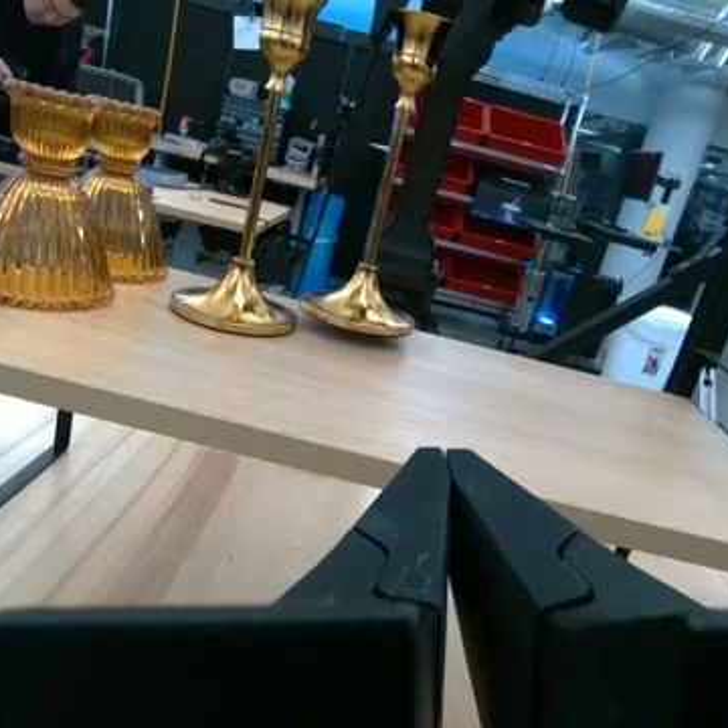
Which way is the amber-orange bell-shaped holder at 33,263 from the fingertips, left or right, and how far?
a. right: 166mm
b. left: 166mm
b
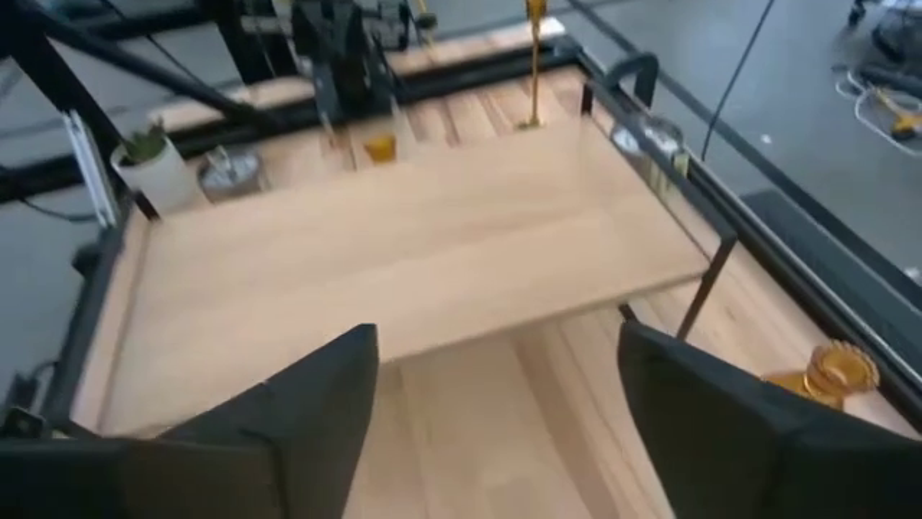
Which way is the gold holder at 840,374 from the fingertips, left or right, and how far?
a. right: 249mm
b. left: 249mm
a
